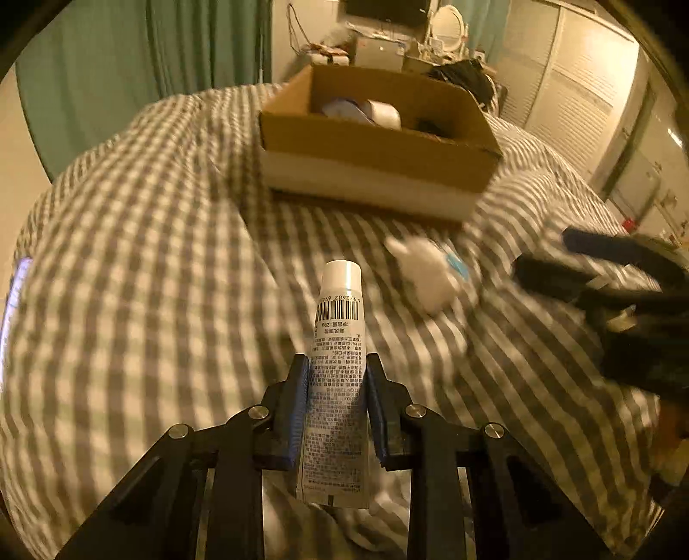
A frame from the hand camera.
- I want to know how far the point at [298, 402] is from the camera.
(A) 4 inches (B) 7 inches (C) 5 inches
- A
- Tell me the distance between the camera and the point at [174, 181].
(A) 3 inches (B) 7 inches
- B
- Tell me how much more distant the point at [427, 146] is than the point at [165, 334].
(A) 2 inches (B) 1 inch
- A
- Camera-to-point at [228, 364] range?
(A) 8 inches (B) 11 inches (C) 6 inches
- C
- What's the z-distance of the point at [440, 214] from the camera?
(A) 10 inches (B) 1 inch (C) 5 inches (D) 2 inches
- A
